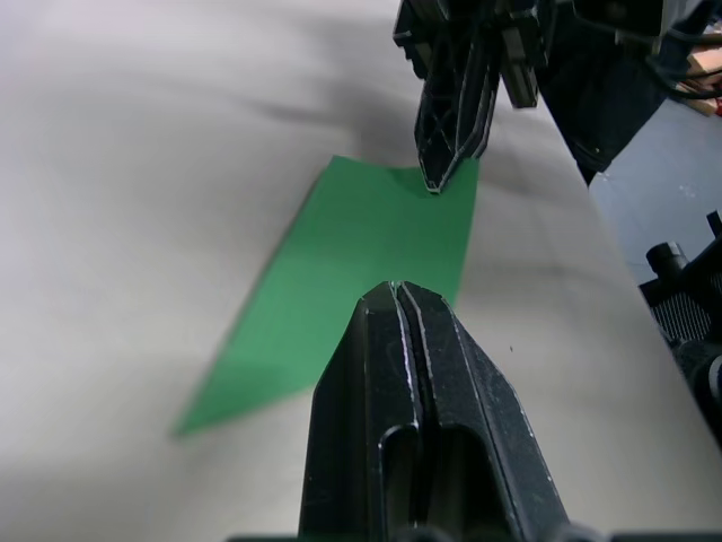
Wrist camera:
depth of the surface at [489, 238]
22.5 cm
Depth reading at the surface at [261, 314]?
16.0 cm
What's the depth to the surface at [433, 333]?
7.2 cm
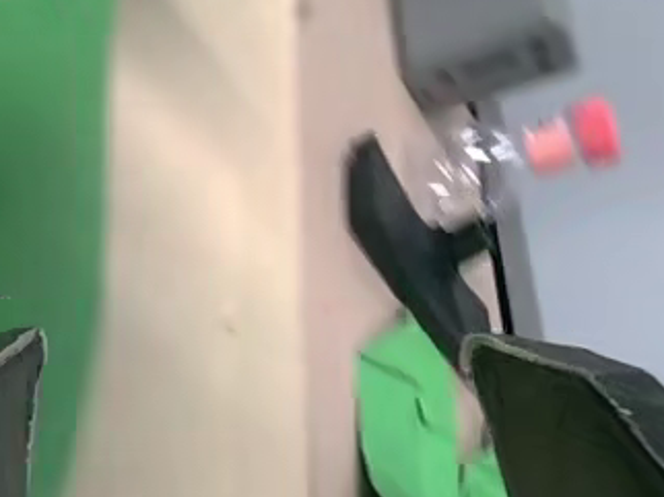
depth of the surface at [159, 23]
25.2 cm
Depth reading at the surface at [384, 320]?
38.3 cm
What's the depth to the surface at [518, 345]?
10.0 cm
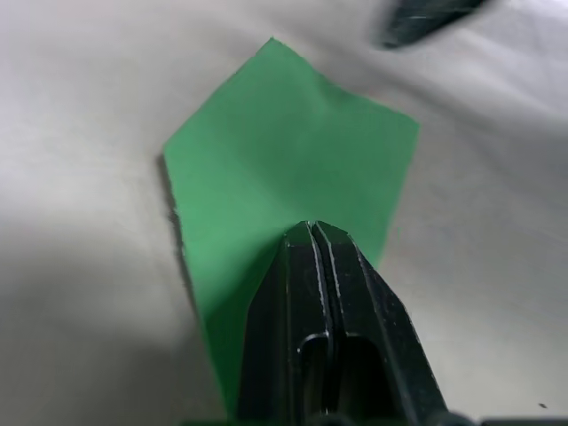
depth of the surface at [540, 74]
20.4 cm
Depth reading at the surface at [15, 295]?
7.8 cm
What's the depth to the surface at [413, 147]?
13.4 cm
